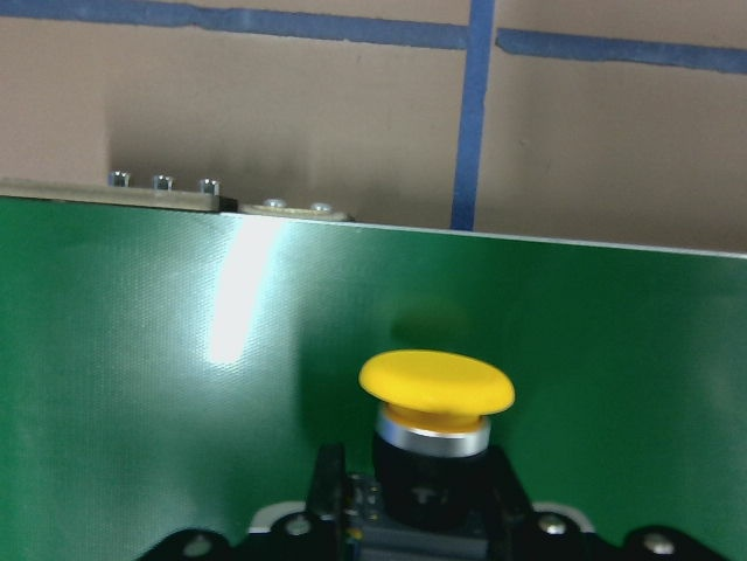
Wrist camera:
What move do the gripper fingers need, in their own frame, to reach the yellow button?
0.1 inches to the right, 1.3 inches up, 0.9 inches back

